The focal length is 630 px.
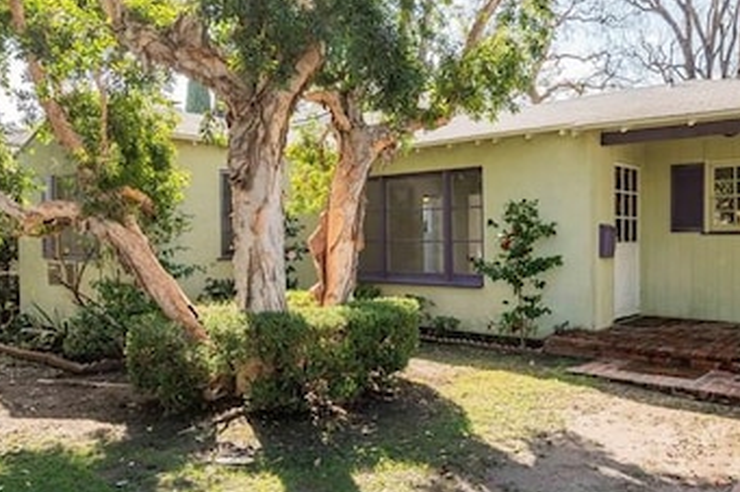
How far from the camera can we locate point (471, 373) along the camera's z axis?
23.4ft

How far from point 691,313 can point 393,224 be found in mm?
4907

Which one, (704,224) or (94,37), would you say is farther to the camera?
(704,224)

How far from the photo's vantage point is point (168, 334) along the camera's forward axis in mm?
5680

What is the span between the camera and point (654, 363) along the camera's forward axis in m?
6.88

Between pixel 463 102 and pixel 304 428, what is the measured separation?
3.66 meters

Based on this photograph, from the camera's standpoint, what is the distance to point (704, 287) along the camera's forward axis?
342 inches

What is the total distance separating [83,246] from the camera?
34.1 feet

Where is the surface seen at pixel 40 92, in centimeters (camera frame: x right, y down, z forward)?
(-287, -136, 605)

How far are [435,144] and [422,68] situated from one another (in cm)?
407

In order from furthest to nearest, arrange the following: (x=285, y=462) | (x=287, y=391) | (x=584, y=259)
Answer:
(x=584, y=259), (x=287, y=391), (x=285, y=462)

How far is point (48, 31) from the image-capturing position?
6.28 meters

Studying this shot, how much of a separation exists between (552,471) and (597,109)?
19.6 feet

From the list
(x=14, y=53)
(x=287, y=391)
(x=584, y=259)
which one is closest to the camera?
(x=287, y=391)

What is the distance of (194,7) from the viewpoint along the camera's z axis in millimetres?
5225

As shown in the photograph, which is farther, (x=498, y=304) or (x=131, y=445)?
(x=498, y=304)

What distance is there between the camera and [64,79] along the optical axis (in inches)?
257

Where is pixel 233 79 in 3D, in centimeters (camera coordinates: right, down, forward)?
(-115, -145, 569)

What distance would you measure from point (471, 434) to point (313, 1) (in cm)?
371

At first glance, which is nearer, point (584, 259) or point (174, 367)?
point (174, 367)

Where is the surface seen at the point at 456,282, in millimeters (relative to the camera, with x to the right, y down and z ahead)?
(1341, 557, 9430)

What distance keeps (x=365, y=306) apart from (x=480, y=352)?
278 centimetres

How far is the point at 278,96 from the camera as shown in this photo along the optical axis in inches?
222
